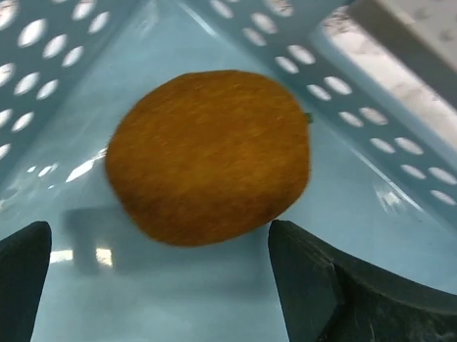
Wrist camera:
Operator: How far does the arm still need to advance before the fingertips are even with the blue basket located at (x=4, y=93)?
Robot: approx. 11 millimeters
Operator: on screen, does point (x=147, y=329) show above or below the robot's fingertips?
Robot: below
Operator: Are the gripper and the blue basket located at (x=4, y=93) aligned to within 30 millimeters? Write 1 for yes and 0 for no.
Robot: 0
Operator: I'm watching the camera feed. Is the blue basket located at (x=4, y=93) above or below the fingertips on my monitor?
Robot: above
